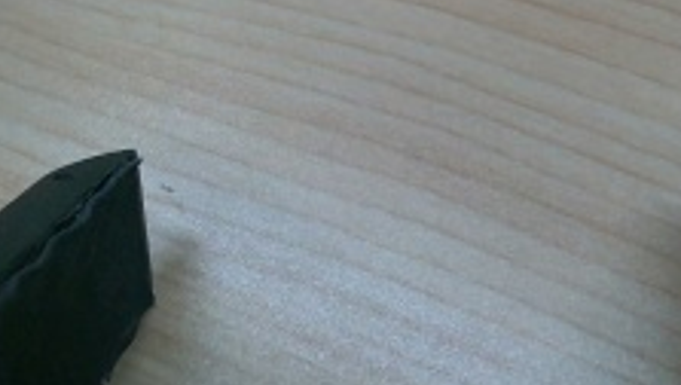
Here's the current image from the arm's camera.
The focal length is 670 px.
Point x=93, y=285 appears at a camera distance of 0.08 m.
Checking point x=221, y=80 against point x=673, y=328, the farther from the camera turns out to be point x=221, y=80.
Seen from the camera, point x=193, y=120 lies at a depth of 0.11 m.
